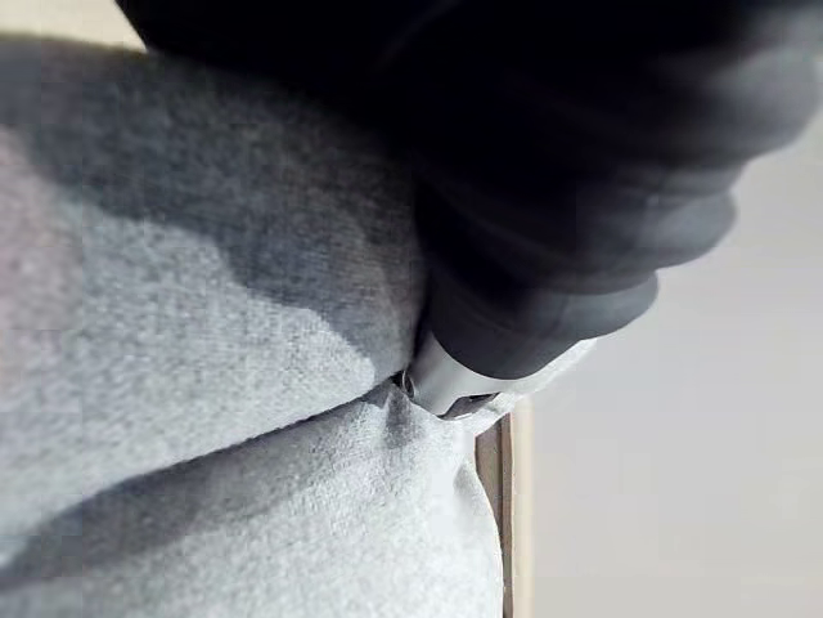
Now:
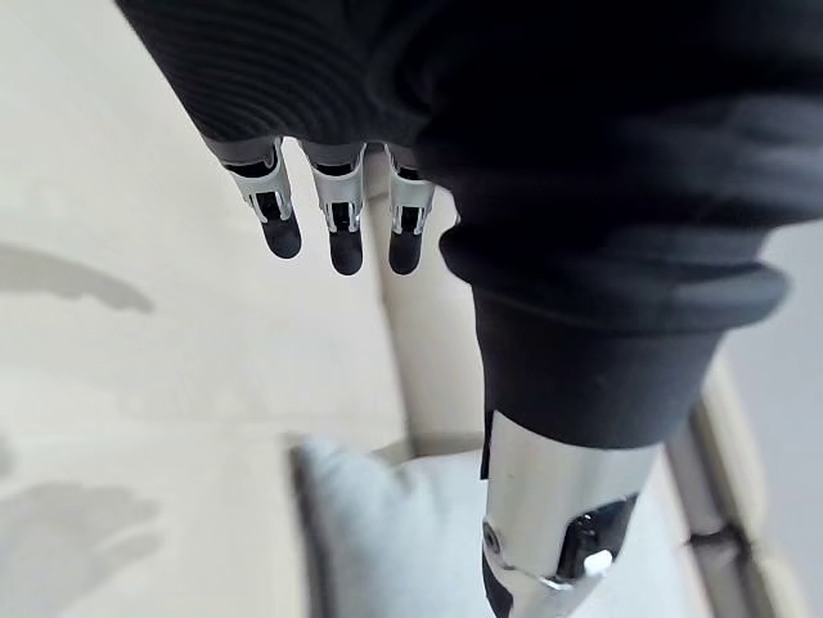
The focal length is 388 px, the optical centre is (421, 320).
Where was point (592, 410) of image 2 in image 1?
on the gripper
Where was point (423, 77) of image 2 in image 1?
on the gripper
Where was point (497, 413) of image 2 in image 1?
on the gripper
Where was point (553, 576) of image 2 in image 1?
on the gripper
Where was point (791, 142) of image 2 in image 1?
on the gripper
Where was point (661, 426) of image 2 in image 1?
on the gripper
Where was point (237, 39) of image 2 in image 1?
on the gripper
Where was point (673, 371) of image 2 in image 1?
on the gripper
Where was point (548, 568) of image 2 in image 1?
on the gripper
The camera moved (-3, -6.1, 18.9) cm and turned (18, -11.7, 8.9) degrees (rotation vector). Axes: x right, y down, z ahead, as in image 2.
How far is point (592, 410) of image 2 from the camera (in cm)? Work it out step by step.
In image 1: it moves with the camera, so can't triangulate
Depth ≈ 5.8 cm
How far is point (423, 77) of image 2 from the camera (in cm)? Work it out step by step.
In image 1: it moves with the camera, so can't triangulate
Depth ≈ 5.3 cm
